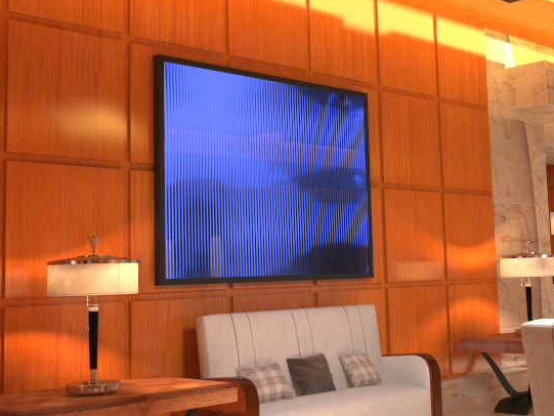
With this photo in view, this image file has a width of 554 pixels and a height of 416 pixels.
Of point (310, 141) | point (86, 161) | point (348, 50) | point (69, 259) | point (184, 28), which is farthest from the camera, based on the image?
point (348, 50)

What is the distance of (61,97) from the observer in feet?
17.6

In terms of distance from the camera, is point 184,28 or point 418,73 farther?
point 418,73

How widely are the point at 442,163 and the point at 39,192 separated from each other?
12.6ft

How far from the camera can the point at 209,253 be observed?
5946mm

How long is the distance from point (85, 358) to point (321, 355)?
1.61m

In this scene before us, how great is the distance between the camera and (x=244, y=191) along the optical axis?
6.18 meters

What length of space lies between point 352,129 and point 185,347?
7.24 ft

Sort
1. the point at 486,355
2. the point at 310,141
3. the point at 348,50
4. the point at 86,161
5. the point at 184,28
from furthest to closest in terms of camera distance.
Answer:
the point at 486,355
the point at 348,50
the point at 310,141
the point at 184,28
the point at 86,161

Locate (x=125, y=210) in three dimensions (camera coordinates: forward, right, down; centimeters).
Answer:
(562, -92, 1)

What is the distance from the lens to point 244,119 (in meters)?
6.23

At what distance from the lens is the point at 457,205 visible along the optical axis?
7.93 metres

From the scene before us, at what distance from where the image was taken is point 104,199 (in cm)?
550

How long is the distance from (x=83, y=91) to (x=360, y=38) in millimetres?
2617

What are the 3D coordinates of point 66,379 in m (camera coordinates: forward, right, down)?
(5.26, -1.18, 0.96)

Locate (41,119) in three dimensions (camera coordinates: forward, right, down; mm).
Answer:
(5254, -1337, -507)

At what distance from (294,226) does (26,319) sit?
2080mm

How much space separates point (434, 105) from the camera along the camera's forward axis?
25.6 ft

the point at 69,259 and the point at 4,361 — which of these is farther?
the point at 4,361

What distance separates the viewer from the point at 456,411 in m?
7.59

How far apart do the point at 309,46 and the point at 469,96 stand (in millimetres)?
2060

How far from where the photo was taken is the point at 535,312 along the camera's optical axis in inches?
345

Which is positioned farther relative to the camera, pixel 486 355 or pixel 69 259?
pixel 486 355
